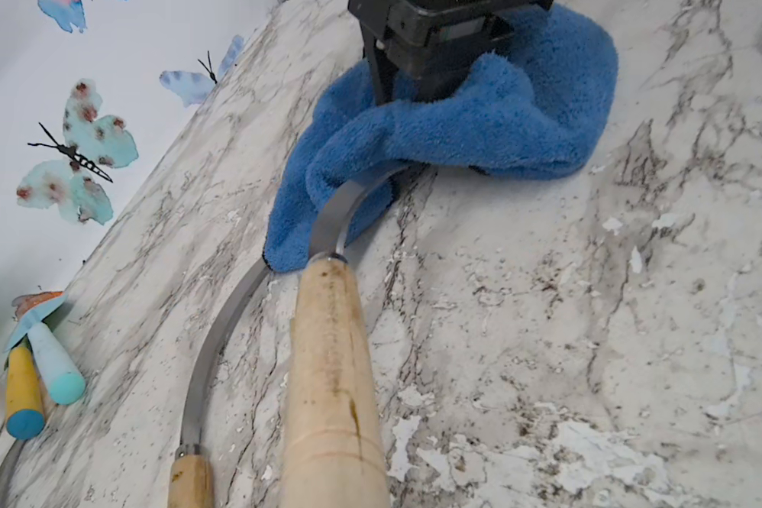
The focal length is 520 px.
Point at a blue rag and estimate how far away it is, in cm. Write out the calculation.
Position in the image: (523, 121)
Opposite edges: (282, 182), (617, 64)
Size in pixels = sqrt((617 - 282)**2 + (182 - 64)**2) = 355 px
True size ~ 17.3 cm
Distance from the camera = focal length * true size / size in pixels = 520 * 17.3 / 355 = 25.3 cm
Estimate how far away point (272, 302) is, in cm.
31.7
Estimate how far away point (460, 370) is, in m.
0.219
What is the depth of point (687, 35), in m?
0.256
